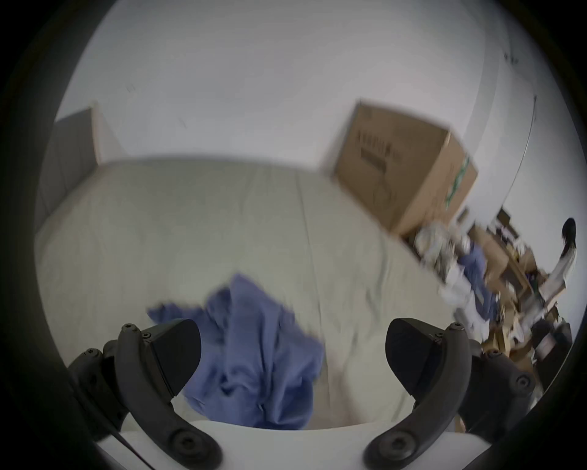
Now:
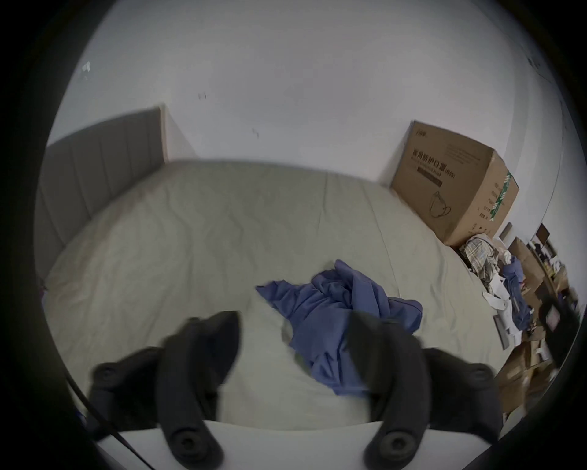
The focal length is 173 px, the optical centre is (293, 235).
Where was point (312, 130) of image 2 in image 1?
[245, 113]
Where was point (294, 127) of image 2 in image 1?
[224, 111]
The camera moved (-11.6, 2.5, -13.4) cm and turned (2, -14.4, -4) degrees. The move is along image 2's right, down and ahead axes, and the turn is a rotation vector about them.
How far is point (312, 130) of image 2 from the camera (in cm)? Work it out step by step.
Same point in image 1: (245, 113)
Lens distortion: too large to triangulate
Depth ≈ 84.5 cm
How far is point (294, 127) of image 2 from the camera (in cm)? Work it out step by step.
Same point in image 1: (224, 111)
Lens distortion: too large to triangulate
Depth ≈ 83.4 cm
